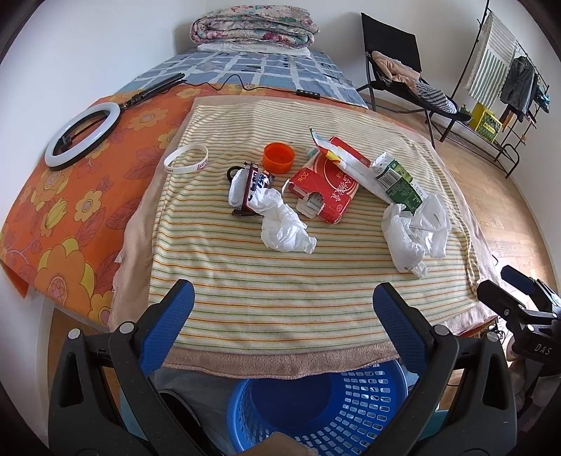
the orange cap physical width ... 4.6cm
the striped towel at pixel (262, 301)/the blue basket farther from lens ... the blue basket
